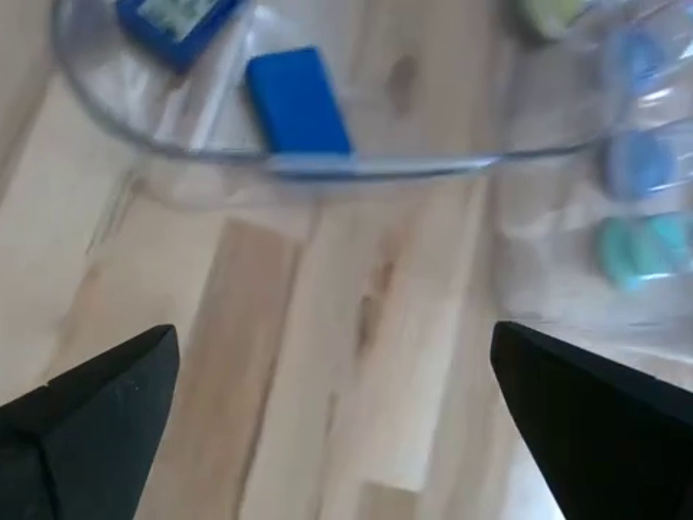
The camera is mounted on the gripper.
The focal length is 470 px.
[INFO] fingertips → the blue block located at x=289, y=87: 13.8cm
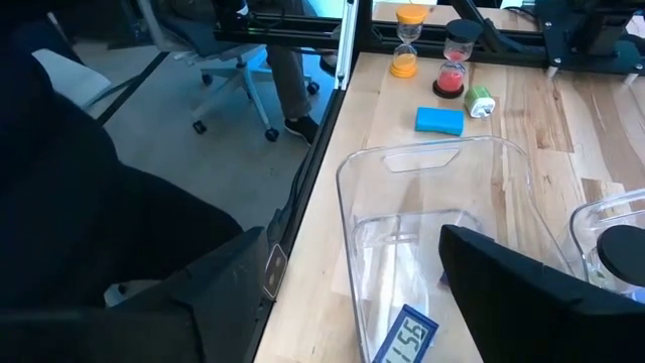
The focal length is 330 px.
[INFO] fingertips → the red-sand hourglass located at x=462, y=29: 41.9cm
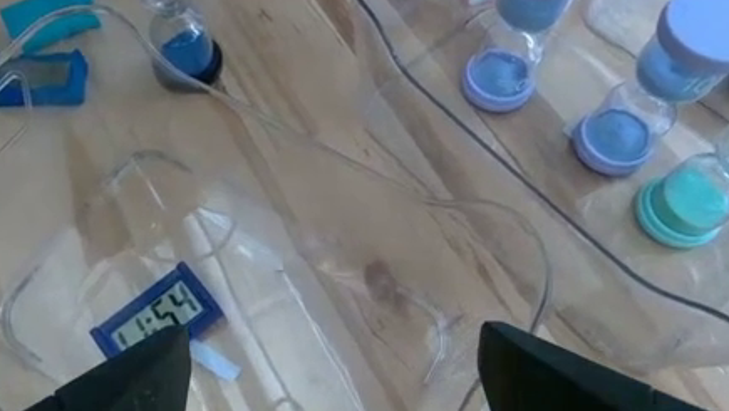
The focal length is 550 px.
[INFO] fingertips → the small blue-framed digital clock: 19.6cm
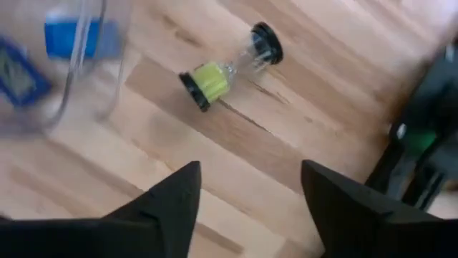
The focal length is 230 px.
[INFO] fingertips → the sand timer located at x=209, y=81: 14.2cm
